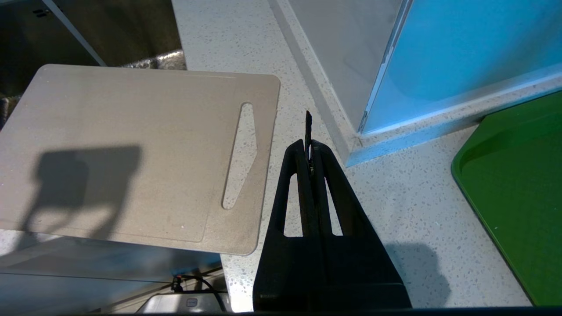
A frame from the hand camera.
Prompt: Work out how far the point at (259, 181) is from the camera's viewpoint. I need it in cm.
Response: 34.9

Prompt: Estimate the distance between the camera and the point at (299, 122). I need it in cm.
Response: 38.5

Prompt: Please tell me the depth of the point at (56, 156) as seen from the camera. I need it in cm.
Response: 37.3

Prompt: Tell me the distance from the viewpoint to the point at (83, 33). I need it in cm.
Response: 66.3

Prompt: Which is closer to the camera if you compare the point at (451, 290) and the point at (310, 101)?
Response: point at (451, 290)

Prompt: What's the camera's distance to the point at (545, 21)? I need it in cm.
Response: 23.8

